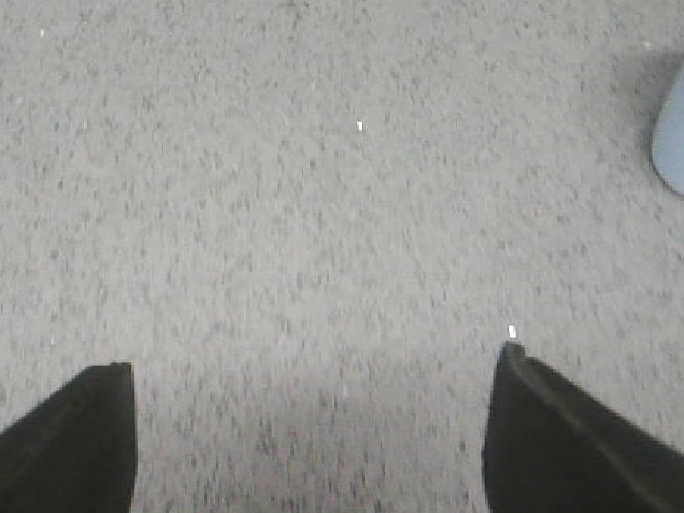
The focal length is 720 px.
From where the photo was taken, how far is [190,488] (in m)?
0.272

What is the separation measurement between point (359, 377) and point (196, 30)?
19.9 centimetres

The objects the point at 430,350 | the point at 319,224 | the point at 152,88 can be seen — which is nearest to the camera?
the point at 430,350

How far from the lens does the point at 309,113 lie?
13.79 inches

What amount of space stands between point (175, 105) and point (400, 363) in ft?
0.541

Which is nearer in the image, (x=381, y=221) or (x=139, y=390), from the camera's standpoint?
(x=139, y=390)

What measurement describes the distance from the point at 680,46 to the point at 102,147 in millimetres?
299

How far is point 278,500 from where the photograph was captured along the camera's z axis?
272mm

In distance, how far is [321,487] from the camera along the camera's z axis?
276 mm

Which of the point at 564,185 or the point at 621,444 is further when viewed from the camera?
the point at 564,185

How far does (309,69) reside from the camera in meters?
0.362

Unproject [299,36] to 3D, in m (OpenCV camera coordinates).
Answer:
(-0.022, -0.114, 0.371)

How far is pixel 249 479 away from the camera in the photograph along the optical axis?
0.901 ft

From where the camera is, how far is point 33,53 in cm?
35.4

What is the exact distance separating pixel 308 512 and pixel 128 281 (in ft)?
0.394

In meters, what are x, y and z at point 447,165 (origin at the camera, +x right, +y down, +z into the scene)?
(0.050, -0.043, 0.343)

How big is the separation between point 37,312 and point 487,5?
0.274 metres

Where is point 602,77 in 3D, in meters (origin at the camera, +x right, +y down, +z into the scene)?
(0.132, -0.091, 0.372)

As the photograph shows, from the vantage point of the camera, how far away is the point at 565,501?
92 mm

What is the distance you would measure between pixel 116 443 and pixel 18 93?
28.8cm

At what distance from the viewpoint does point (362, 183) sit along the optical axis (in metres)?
0.335

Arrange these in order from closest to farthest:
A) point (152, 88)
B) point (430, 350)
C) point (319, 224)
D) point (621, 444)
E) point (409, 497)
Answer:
point (621, 444) → point (409, 497) → point (430, 350) → point (319, 224) → point (152, 88)

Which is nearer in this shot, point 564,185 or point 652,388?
point 652,388
